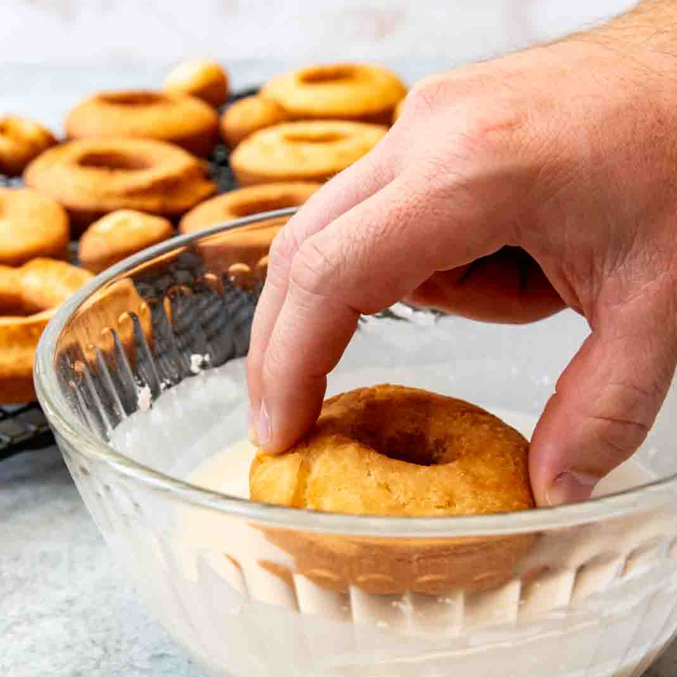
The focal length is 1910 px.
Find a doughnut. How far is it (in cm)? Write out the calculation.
Pixel: (400, 481)
Edge pixels: (249, 486), (532, 495)
Size in the image = √((532 - 249)² + (495 - 486)²) = 283 px
Physical size ≈ 7.5 cm
Distance from the camera = focal length × physical size / size in the image = 1910 × 7.5 / 283 = 50.6 cm
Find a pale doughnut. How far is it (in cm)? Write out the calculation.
Pixel: (120, 177)
Edge pixels: (24, 174), (215, 188)
Size in the image = √((215 - 24)² + (188 - 174)²) = 192 px
Physical size ≈ 8.5 cm
Distance from the camera = focal length × physical size / size in the image = 1910 × 8.5 / 192 = 84.6 cm
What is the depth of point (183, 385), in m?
0.618
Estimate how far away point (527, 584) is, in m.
0.458
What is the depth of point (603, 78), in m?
0.481
